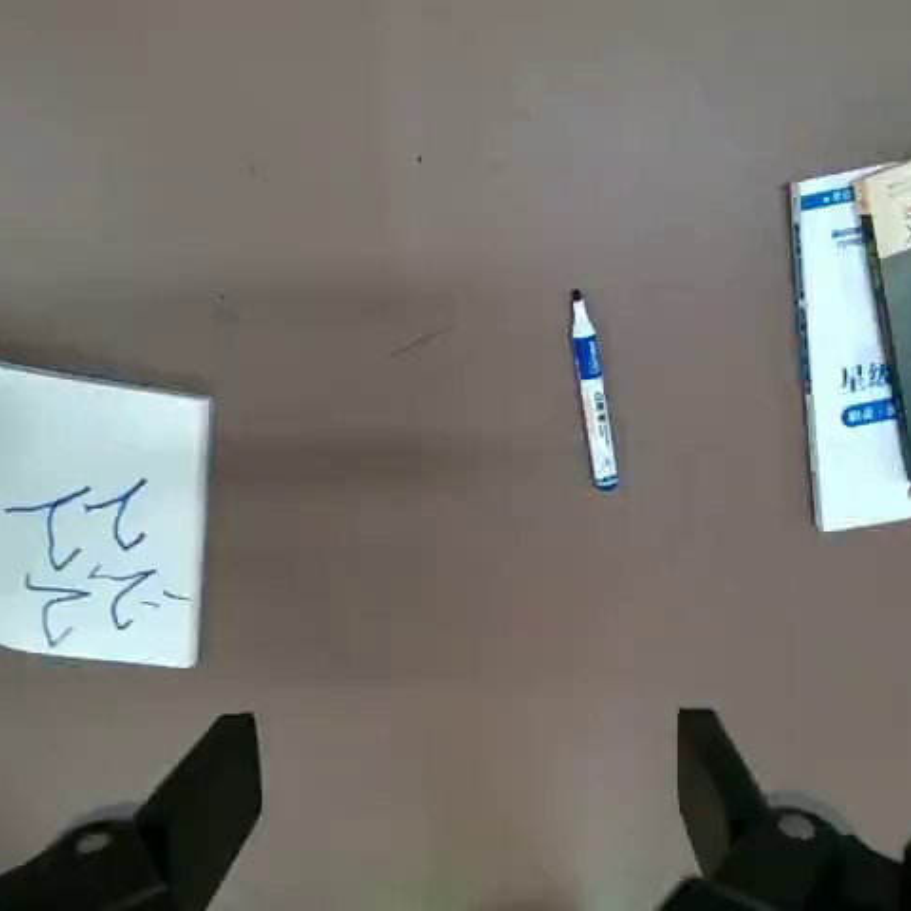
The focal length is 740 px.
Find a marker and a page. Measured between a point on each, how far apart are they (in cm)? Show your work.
Marker: at (598, 435), depth ≈ 49.4 cm
Page: at (101, 464), depth ≈ 50.3 cm
Difference in the image plane ≈ 34.1 cm
Depth difference = 50.3 − 49.4 = 0.9 cm
Total distance = √(difference in the image plane² + depth difference²) = √(34.1² + 0.9²) = 34.1 cm
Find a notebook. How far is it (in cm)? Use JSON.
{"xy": [860, 484], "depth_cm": 50.7}
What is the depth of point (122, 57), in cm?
43.4
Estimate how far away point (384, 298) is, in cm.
47.7
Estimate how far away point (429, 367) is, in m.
0.49
